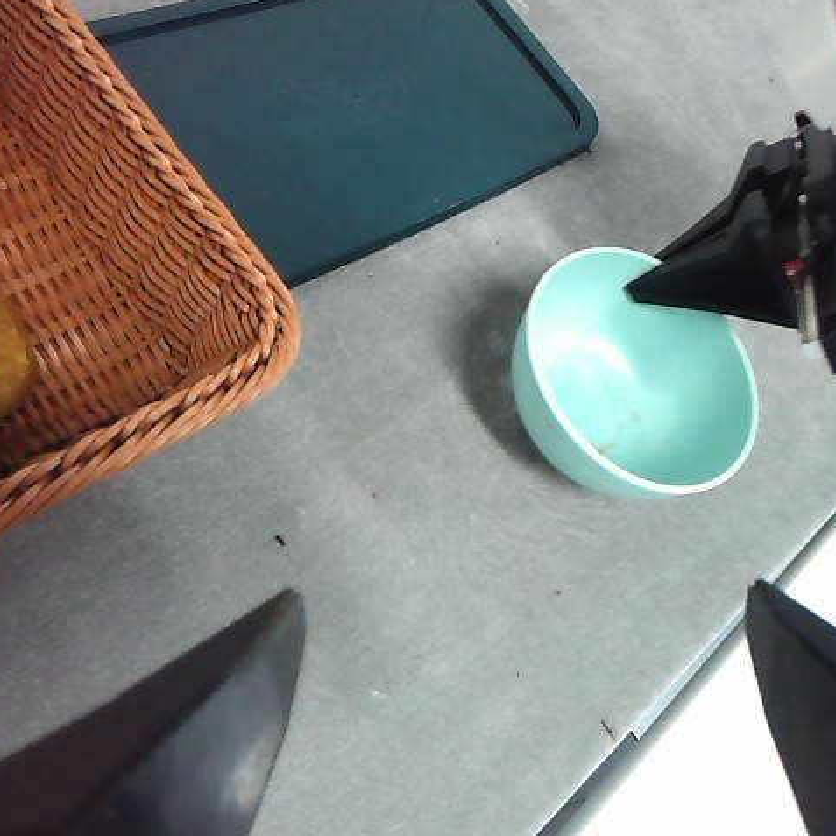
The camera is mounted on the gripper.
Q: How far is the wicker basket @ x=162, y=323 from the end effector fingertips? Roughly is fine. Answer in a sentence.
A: Right now, the wicker basket is 26 centimeters from the gripper tips.
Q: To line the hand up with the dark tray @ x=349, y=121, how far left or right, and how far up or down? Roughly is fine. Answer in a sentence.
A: In its own frame, the gripper should go toward the dark tray by 10 centimeters to the left and 7 centimeters up.
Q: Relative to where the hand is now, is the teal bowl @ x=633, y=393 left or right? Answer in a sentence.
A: The teal bowl is positioned to the gripper's right.
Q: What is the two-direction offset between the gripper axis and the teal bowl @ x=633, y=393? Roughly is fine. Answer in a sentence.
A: Aligning the claw with the teal bowl @ x=633, y=393 in the gripper's frame takes 5 centimeters to the right and 6 centimeters down.
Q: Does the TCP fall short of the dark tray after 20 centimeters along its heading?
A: yes
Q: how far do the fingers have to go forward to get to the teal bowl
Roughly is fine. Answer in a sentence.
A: Counting only the direction the gripper points, the teal bowl is ahead of the jaw tips by 28 centimeters.
